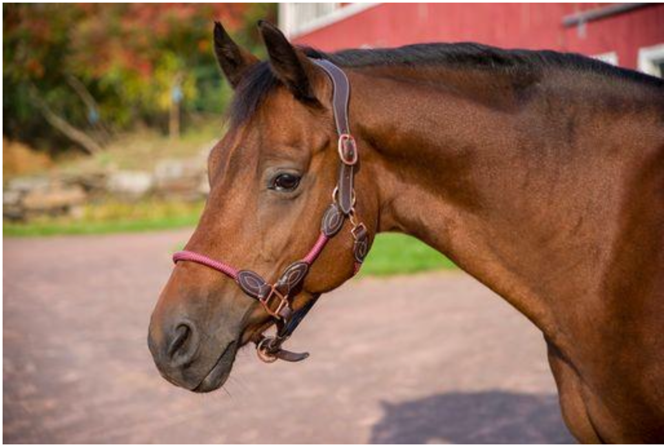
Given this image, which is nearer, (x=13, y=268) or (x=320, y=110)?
(x=320, y=110)

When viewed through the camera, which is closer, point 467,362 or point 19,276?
point 467,362

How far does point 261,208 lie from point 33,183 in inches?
632

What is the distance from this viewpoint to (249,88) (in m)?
2.32

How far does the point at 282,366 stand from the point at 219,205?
14.8 ft

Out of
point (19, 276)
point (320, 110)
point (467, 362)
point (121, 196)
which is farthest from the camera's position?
point (121, 196)

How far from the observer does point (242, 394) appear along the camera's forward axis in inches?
227

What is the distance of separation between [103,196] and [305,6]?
6.61 meters

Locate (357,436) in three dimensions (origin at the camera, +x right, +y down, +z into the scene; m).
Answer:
(0.16, 1.35, 4.74)

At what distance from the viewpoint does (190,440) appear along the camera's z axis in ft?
15.8

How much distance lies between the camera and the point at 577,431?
2.57 m

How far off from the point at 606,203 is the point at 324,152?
0.92m

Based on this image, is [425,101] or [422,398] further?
[422,398]

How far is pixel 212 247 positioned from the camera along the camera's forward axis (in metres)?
2.23

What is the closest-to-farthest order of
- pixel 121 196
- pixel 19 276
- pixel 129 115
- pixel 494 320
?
1. pixel 494 320
2. pixel 19 276
3. pixel 121 196
4. pixel 129 115

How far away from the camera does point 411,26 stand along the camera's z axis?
12172 mm

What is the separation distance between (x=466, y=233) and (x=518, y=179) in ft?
0.79

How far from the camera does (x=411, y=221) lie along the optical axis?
8.11 feet

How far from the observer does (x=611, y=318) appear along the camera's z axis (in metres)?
2.31

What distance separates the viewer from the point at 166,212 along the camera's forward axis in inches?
693

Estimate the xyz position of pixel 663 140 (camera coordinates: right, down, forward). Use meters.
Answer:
(1.06, -0.27, 2.39)

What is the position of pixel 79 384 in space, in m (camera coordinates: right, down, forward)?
(-2.08, 1.33, 6.12)

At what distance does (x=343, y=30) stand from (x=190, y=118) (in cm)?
1101
